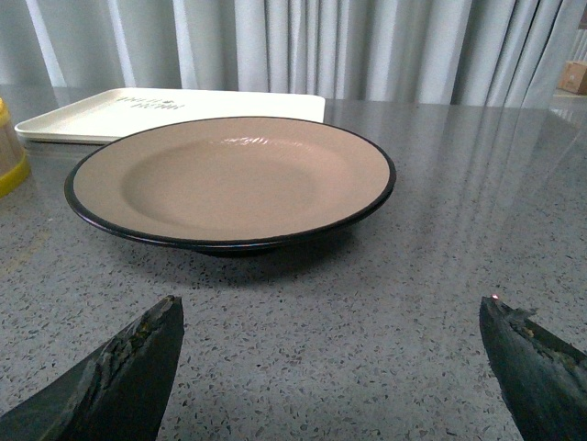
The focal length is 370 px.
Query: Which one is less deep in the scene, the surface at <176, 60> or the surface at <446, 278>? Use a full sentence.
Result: In the comparison between the surface at <176, 60> and the surface at <446, 278>, the closer to the camera is the surface at <446, 278>.
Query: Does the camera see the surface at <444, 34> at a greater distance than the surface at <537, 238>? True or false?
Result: True
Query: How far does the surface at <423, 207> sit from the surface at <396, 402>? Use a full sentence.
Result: The distance separating the surface at <396, 402> and the surface at <423, 207> is roughly 0.193m.
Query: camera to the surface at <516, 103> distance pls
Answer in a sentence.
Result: The distance between the camera and the surface at <516, 103> comes out to 0.646m.
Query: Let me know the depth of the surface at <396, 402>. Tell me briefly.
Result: The camera depth at the surface at <396, 402> is 0.154m.
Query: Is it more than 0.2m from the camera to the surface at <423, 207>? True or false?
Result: True
